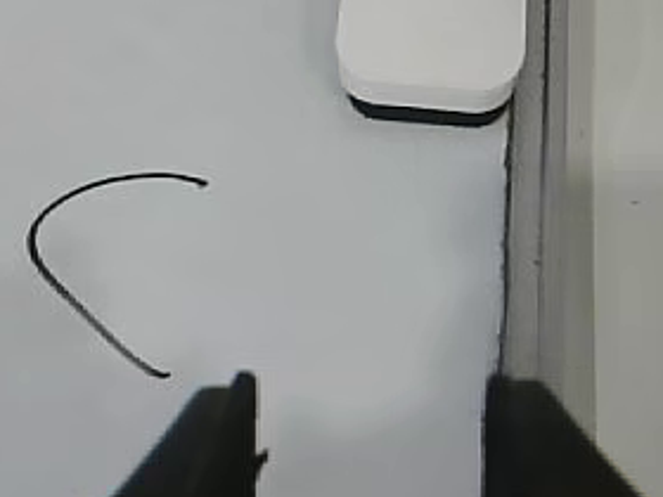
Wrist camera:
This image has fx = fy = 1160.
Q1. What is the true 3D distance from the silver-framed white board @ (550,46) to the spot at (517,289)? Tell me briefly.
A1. Around 4 in, point to point.

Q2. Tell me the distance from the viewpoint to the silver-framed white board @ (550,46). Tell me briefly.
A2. 16 in or so.

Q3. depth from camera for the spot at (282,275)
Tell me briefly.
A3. Depth: 14 in.

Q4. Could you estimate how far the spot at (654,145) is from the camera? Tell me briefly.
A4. 15 in.

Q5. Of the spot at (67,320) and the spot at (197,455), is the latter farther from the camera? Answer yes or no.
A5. no

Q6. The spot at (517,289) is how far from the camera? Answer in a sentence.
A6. I'd estimate 14 in.

